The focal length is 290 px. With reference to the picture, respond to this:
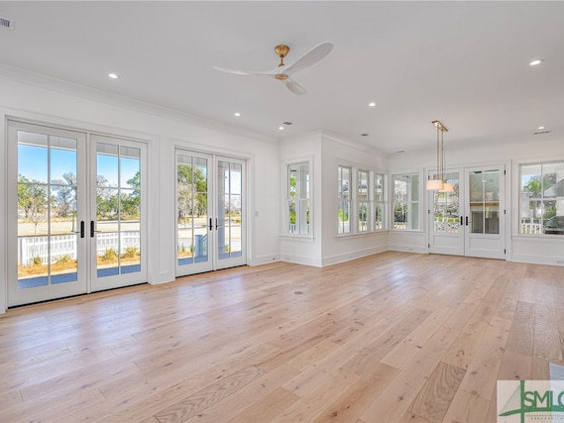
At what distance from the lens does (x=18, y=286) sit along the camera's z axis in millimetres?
3636

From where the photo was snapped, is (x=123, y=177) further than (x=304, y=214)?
No

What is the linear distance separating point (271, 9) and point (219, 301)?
332 centimetres

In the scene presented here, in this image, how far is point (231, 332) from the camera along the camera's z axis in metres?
2.90

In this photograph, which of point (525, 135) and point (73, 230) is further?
point (525, 135)

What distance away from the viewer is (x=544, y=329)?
2.93m

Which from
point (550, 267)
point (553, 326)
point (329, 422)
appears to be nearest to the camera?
point (329, 422)

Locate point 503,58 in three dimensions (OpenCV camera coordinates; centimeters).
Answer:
(248, -171, 324)

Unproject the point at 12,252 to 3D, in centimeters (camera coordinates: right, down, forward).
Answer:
(-334, 50, 357)

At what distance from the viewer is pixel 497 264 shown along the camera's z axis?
6.34 meters

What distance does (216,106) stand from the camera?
476 cm

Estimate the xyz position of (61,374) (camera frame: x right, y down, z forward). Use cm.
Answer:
(-165, 122, 215)

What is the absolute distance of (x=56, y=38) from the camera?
2.89 meters

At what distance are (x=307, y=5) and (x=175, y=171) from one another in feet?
11.7

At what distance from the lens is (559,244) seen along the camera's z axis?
20.5 feet

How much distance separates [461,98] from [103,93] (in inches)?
210

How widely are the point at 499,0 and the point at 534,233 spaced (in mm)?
6226

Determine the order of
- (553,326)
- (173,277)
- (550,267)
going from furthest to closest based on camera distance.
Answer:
1. (550,267)
2. (173,277)
3. (553,326)

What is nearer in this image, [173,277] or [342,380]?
[342,380]

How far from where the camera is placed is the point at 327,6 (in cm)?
243

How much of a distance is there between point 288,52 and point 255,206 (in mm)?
3657

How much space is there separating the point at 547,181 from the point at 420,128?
3255 millimetres

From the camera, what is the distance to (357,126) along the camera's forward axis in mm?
5886
